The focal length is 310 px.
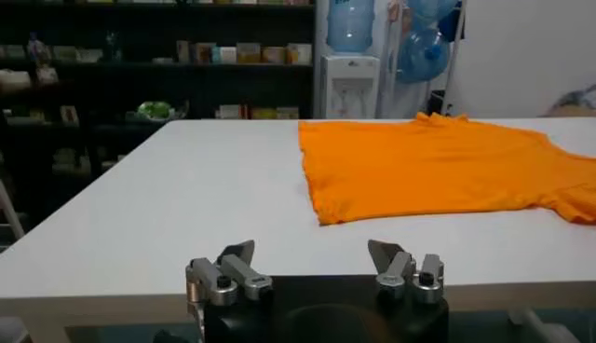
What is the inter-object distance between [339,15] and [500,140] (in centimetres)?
129.9

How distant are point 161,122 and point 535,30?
8.211ft

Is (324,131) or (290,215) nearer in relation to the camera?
(290,215)

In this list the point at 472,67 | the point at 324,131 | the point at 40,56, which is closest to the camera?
the point at 324,131

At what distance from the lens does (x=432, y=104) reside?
2.06m

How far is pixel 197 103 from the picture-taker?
6.852 ft

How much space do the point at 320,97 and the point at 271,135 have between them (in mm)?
1292

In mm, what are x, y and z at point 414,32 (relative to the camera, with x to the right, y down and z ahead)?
(656, -817, 1748)

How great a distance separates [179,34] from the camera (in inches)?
76.36

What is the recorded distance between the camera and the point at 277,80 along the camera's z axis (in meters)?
2.05

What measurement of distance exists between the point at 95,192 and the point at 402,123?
678 millimetres

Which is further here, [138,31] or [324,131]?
[138,31]

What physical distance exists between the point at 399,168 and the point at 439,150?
141mm

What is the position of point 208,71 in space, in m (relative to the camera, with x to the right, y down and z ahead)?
(-0.611, -0.678, 2.010)

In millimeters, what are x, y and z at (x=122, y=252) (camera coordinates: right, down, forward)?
(-194, 84, 330)

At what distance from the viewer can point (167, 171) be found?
20.59 inches

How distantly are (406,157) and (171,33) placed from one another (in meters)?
1.90

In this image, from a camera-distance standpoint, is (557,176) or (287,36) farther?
(287,36)

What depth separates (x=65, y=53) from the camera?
73.94 inches

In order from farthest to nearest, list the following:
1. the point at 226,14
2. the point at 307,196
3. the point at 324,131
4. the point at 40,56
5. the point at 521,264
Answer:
the point at 226,14 > the point at 40,56 > the point at 324,131 > the point at 307,196 > the point at 521,264

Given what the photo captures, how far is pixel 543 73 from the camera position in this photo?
83.71 inches

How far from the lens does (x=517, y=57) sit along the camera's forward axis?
2079mm

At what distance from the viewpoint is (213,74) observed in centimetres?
201.9
